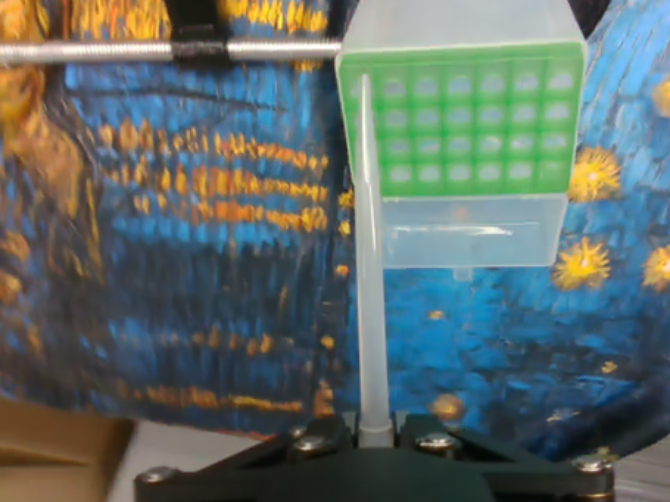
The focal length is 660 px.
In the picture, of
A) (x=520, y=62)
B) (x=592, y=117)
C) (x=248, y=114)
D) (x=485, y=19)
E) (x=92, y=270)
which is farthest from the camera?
(x=92, y=270)

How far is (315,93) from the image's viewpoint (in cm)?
49.5

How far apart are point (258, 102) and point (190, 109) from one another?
54 millimetres

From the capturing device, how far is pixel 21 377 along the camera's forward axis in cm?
78.8

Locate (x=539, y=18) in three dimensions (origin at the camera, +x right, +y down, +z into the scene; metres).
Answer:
(0.109, -0.124, 0.346)

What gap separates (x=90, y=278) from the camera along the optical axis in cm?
66.9

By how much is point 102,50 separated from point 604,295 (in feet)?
1.50

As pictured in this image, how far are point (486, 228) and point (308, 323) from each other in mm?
273

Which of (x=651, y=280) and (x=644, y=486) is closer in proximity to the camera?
(x=651, y=280)

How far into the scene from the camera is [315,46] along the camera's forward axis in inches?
17.88

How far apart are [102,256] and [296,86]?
0.901 feet

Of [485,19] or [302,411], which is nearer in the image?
[485,19]

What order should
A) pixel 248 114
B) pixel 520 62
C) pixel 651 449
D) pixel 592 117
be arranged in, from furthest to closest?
pixel 651 449
pixel 248 114
pixel 592 117
pixel 520 62

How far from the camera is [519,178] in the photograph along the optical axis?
363 millimetres

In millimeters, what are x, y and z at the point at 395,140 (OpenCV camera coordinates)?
(33, -60, 359)

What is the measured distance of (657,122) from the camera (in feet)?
1.55

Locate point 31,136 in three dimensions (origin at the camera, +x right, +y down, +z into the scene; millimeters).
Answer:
(-243, -92, 557)

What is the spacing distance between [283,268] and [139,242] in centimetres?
13.3

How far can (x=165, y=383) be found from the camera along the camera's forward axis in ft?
2.52

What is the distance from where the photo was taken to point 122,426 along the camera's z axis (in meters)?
1.17

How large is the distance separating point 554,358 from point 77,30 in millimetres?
510

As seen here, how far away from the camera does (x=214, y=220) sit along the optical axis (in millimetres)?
595

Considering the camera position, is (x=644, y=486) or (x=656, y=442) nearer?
(x=656, y=442)
